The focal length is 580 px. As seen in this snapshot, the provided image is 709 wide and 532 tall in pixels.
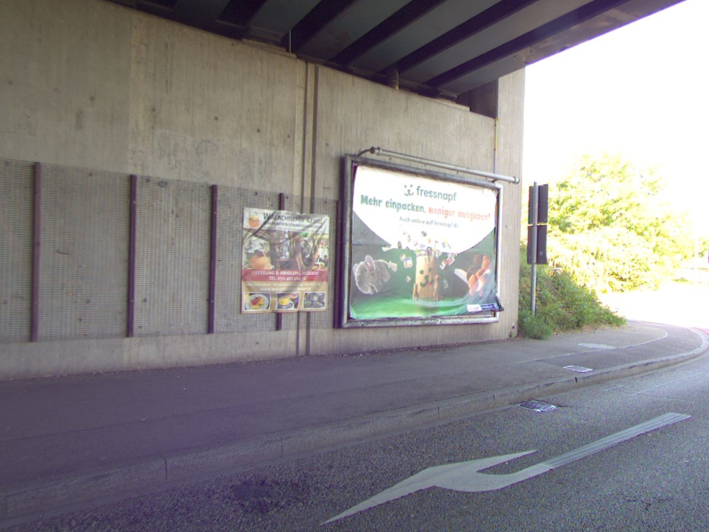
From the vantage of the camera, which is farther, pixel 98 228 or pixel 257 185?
pixel 257 185

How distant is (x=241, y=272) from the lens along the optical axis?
8.55 m

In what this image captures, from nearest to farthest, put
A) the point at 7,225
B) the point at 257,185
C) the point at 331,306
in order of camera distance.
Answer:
the point at 7,225 → the point at 257,185 → the point at 331,306

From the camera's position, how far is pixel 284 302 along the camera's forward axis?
8.88 metres

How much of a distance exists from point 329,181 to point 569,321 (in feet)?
25.9

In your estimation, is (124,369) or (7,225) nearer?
(7,225)

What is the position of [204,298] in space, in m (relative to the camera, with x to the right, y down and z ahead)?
(-2.06, 0.43, 8.23)

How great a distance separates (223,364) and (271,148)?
3125 mm

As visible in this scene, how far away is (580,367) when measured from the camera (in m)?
8.77

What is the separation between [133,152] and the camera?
7.69 m

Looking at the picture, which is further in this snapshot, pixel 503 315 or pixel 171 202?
pixel 503 315

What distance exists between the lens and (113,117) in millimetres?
7542

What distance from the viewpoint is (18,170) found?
695cm

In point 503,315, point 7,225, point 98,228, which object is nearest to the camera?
point 7,225

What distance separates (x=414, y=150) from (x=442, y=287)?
2471 mm

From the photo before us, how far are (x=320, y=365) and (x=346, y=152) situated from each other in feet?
11.1

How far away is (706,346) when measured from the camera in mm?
12694

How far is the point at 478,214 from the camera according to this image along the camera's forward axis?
1129cm

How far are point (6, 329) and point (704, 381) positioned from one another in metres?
9.51

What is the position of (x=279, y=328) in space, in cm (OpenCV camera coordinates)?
(-111, 91, 887)

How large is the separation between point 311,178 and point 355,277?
66.1 inches

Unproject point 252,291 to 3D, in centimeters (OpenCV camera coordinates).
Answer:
(-148, 36, 863)

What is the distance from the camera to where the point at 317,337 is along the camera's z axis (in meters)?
9.29
